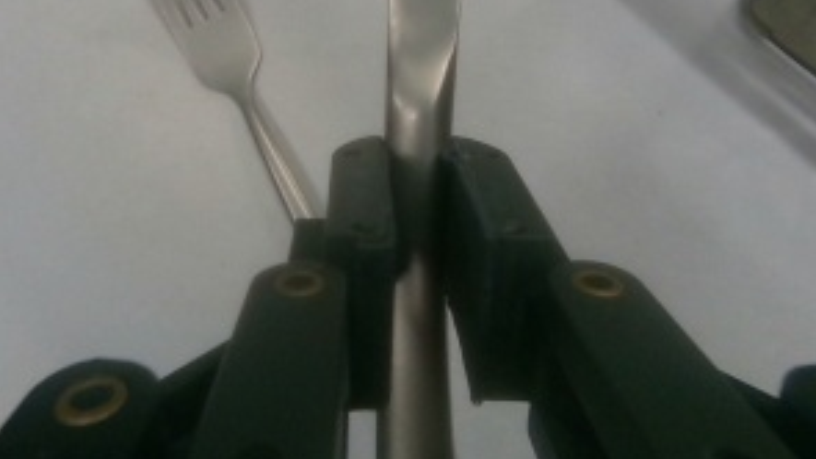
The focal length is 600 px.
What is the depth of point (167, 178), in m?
0.190
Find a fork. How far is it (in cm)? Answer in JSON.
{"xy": [200, 12], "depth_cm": 20.1}
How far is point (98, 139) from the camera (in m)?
0.195
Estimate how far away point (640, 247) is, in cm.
17.4
